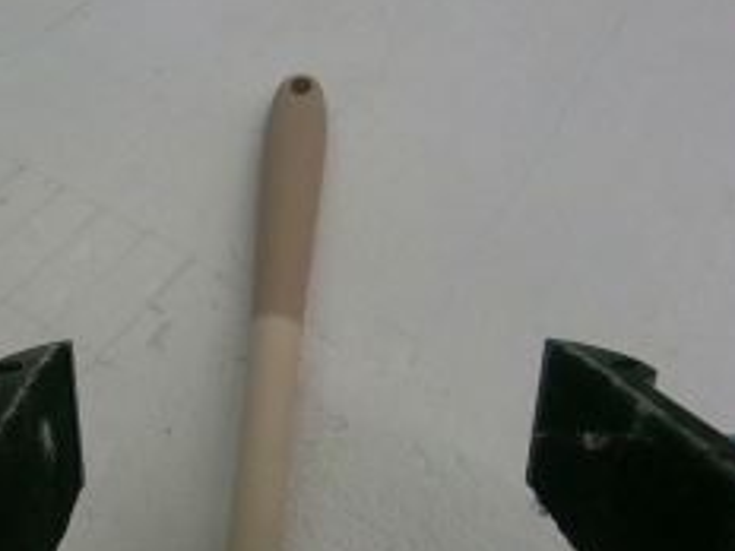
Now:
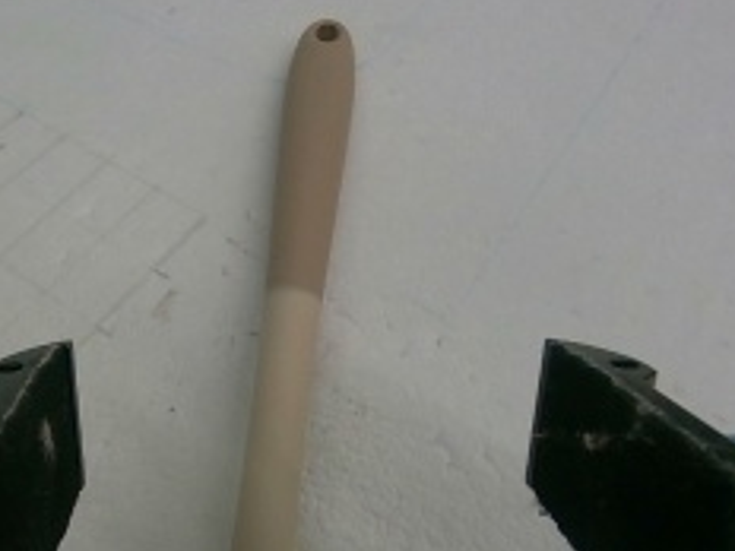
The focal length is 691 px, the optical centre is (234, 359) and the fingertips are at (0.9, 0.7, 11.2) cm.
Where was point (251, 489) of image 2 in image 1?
[243, 497]
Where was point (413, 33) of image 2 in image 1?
[379, 83]
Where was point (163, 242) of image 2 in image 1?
[156, 279]
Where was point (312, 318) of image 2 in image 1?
[294, 342]
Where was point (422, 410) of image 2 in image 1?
[399, 422]
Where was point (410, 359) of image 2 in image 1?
[385, 377]
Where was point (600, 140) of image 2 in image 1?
[553, 174]
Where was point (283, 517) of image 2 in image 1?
[274, 522]
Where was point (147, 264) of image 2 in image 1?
[142, 300]
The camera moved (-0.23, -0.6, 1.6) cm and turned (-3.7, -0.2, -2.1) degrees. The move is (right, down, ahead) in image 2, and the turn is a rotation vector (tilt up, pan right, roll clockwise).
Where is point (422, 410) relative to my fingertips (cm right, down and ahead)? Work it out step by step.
Match in image 1: (399, 422)
Lens distortion: small
Corrected for the turn = (399, 422) rotated by (3.7, 0.2, 2.1) degrees = (399, 383)
Disparity in y = 383 − 410 = -27 px
Pixels from centre = 383 − 359 = 24 px
Depth = (focal length × move down − pixels from centre × move ahead) ÷ disparity = (691 × (-0.6) − 24 × 1.6) ÷ (-27) = (-414.6 − 38.4) ÷ (-27) = -453 ÷ (-27) = 16.8 cm
Right of the camera = (x − centre x) × depth ÷ focal length = (422 − 234) × 16.8 ÷ 691 = 4.6 cm
Down from the camera = (y − centre y) × depth ÷ focal length = (410 − 359) × 16.8 ÷ 691 = 1.2 cm
From the fingertips = (right, down, depth) − fingertips = (4.6, 1.2, 16.8) − (0.9, 0.7, 11.2) = (3.7, 0.5, 5.6) cm
Between the fingers? no
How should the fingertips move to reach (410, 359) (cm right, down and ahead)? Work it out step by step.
Match in image 1: (385, 377)
Lens distortion: small
Corrected for the turn = (385, 377) rotated by (3.7, 0.2, 2.1) degrees = (388, 338)
Disparity in x = 388 − 410 = -22 px
Pixels from centre = 388 − 234 = 154 px
Depth = (focal length × move right − pixels from centre × move ahead) ÷ disparity = (691 × (-0.23) − 154 × 1.6) ÷ (-22) = (-158.93 − 246.4) ÷ (-22) = -405.33 ÷ (-22) = 18.4 cm
Right of the camera = (x − centre x) × depth ÷ focal length = (410 − 234) × 18.4 ÷ 691 = 4.7 cm
Down from the camera = (y − centre y) × depth ÷ focal length = (359 − 359) × 18.4 ÷ 691 = 0.0 cm
From the fingertips = (right, down, depth) − fingertips = (4.7, 0.0, 18.4) − (0.9, 0.7, 11.2) = (3.8, -0.7, 7.2) cm
Between the fingers? no
